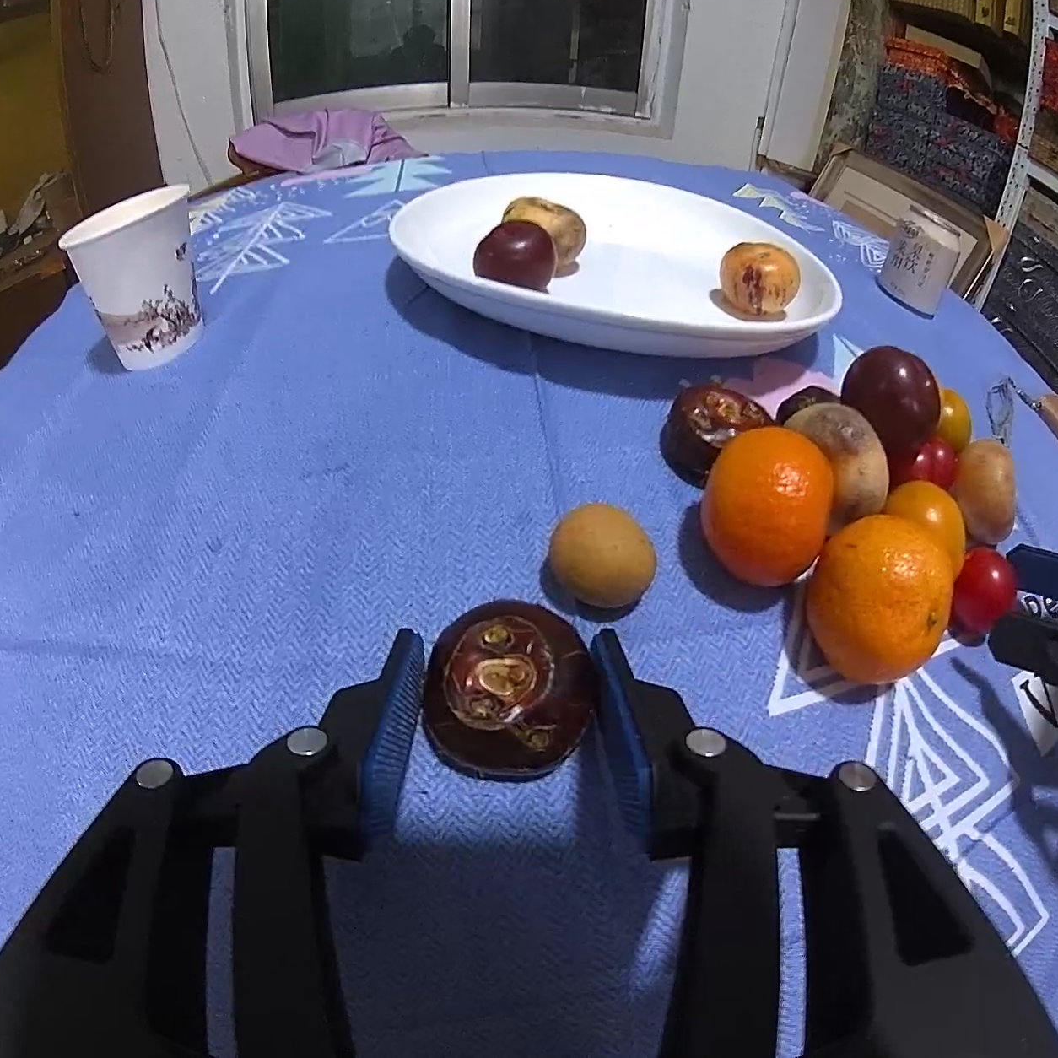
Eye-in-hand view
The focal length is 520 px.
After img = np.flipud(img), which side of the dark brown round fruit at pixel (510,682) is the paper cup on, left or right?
left

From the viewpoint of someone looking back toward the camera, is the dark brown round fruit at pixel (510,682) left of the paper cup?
yes

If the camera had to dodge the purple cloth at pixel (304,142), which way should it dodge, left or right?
right

